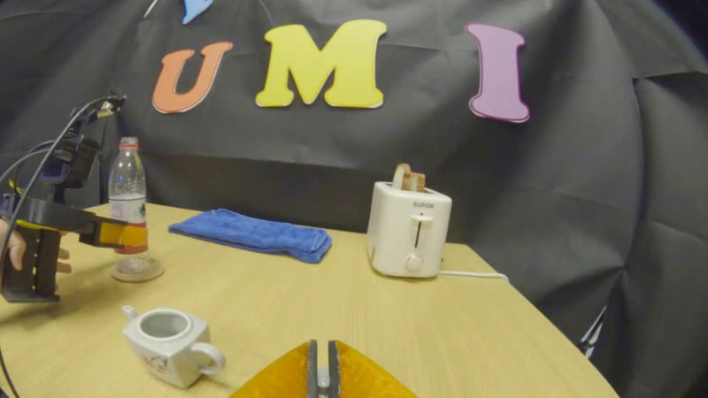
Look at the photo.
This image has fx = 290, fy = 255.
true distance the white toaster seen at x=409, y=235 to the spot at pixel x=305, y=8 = 798 millimetres
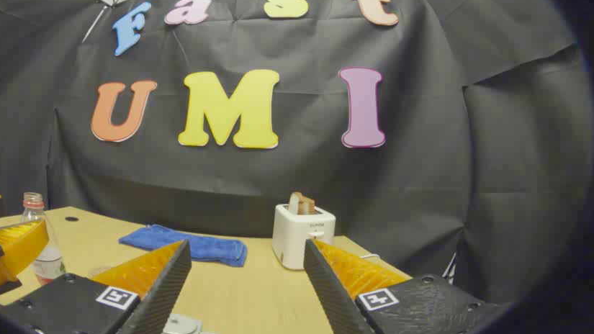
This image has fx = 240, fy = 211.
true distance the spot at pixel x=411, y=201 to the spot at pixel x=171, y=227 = 858 millimetres
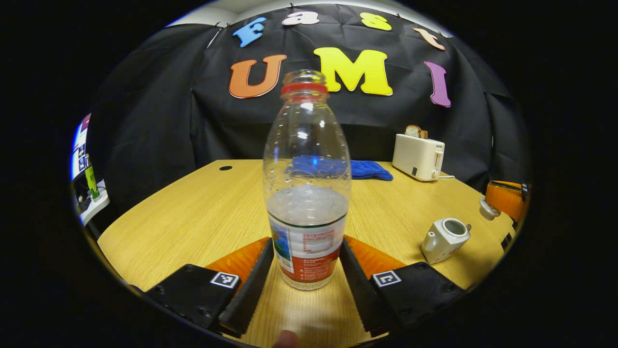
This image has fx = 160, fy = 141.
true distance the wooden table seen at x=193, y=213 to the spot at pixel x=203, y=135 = 613 millimetres
